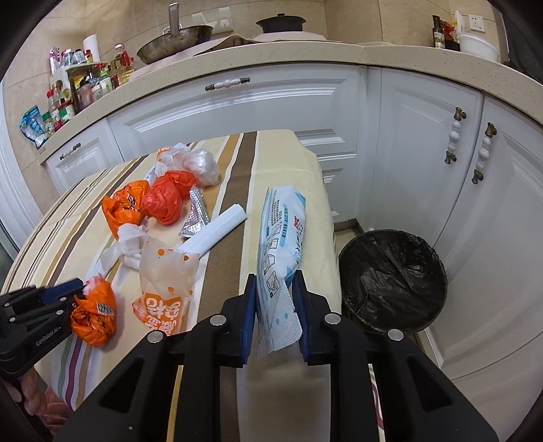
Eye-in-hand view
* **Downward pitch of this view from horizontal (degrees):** 41 degrees
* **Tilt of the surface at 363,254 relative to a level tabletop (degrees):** 51 degrees
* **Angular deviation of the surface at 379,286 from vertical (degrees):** 70 degrees
